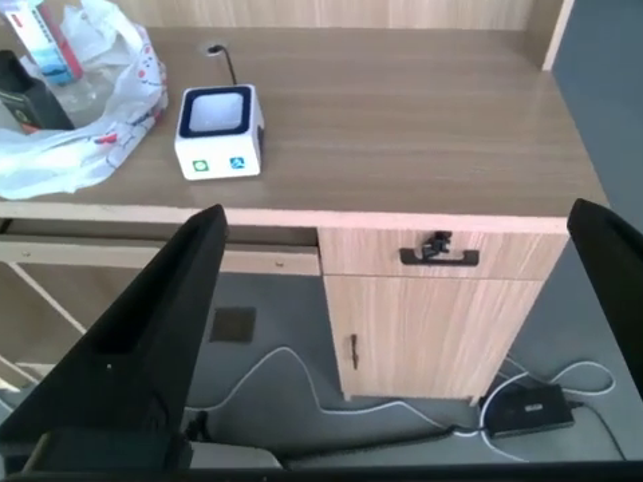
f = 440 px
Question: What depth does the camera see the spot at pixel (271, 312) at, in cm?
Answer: 117.0 cm.

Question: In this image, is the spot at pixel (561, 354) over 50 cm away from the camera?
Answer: Yes.

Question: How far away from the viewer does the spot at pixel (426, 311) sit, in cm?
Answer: 70.3 cm.

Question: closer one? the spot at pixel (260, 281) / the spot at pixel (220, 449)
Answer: The spot at pixel (220, 449).

